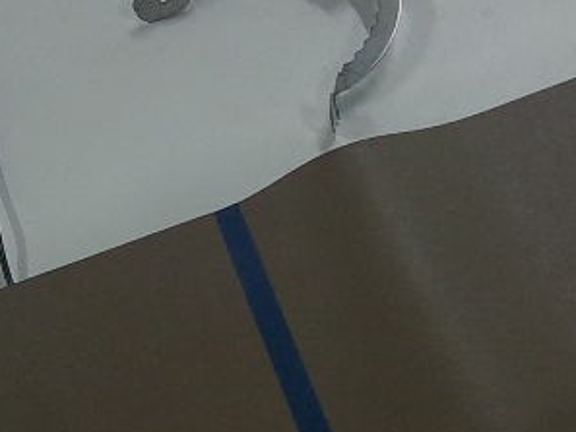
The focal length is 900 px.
Input: i need the depth for point 231,320
Output: I'd estimate 32.2 cm.
Input: Can you see whether point 454,341 or point 132,30 is farther from the camera?
Output: It's point 132,30.
Input: How far off is point 167,239 from point 231,320?
Output: Just about 4.3 cm.
Input: Which is farther out, point 167,239 or point 22,181?
Output: Point 22,181 lies farther out.
Input: How much is the distance from point 328,210 to point 22,181?
Output: My estimate is 22.9 cm.
Input: From where this photo was taken, how far away is point 328,210?
Output: Maybe 33.8 cm.
Input: Could you estimate how far point 481,227 is from the camera?
Output: Estimated at 33.1 cm.
